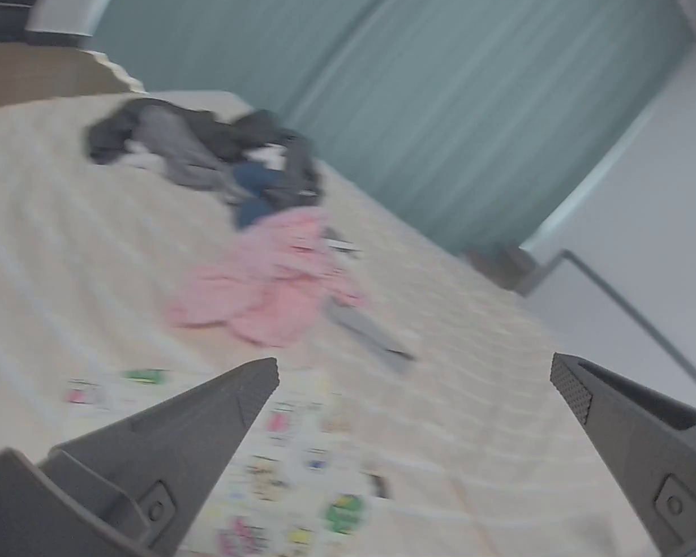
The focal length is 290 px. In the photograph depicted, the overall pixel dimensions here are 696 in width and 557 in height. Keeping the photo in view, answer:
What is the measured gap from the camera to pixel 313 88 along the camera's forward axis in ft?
4.389

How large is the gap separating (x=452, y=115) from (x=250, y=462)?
5.339ft

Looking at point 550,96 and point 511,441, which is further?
point 550,96

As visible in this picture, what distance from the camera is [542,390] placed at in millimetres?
809

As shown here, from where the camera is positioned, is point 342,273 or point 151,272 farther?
point 342,273

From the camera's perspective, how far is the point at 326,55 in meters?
1.236

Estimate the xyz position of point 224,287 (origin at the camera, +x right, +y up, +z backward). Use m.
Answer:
(-0.180, -0.017, -0.427)

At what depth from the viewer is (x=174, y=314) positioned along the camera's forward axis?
379 millimetres

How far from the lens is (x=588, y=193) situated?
4.808 feet

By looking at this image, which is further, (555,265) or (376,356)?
(555,265)

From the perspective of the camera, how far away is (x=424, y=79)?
1252mm

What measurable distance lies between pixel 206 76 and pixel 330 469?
5.967 feet

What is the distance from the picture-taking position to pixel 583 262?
132.3cm

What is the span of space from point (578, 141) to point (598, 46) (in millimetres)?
626

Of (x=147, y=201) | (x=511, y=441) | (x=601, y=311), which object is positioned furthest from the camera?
(x=601, y=311)

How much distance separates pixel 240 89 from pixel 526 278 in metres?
2.051

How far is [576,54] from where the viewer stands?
1.005 meters

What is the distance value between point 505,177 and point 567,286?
29.51 inches

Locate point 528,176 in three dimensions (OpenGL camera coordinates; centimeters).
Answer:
(109.0, 59.9, -148.1)

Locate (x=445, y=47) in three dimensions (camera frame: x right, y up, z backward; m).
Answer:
(0.453, 1.170, -1.142)

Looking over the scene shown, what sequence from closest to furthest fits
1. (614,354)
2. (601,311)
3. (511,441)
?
(511,441), (614,354), (601,311)

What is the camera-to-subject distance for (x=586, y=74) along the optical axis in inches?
41.70

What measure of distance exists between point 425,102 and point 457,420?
4.755 feet
